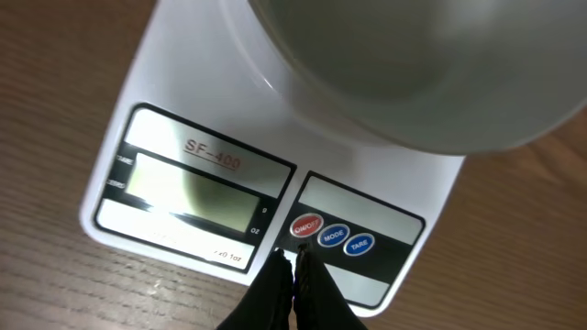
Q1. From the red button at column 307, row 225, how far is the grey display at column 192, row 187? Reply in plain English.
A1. The straight-line distance between the red button at column 307, row 225 and the grey display at column 192, row 187 is 2 inches.

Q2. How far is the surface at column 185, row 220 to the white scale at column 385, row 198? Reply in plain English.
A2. The actual distance between the surface at column 185, row 220 and the white scale at column 385, row 198 is close to 4 inches.

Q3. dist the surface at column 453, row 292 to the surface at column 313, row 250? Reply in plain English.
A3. In the real scene, the surface at column 453, row 292 and the surface at column 313, row 250 are separated by 4 inches, point to point.

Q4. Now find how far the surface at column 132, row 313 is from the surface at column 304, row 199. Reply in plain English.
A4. A straight line from the surface at column 304, row 199 to the surface at column 132, row 313 would be 4 inches long.

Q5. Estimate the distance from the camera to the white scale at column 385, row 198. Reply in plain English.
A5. Along the camera's viewing axis, the white scale at column 385, row 198 is 6 inches out.

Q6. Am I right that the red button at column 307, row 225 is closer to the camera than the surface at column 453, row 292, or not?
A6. Yes.

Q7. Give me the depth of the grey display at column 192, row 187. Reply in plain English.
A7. From the viewpoint of this photo, the grey display at column 192, row 187 is 5 inches away.

